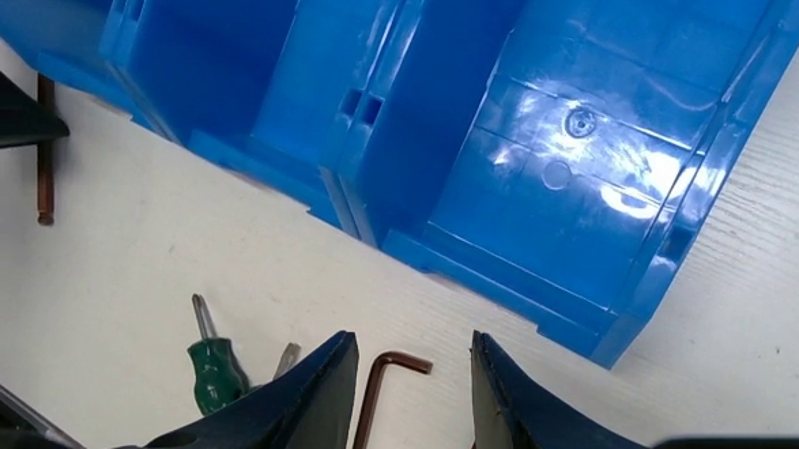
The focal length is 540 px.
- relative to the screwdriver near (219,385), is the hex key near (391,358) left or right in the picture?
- Right.
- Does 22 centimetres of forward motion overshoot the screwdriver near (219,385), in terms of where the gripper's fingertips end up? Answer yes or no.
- Yes.
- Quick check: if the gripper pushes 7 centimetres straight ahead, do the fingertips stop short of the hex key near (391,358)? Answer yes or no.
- Yes.
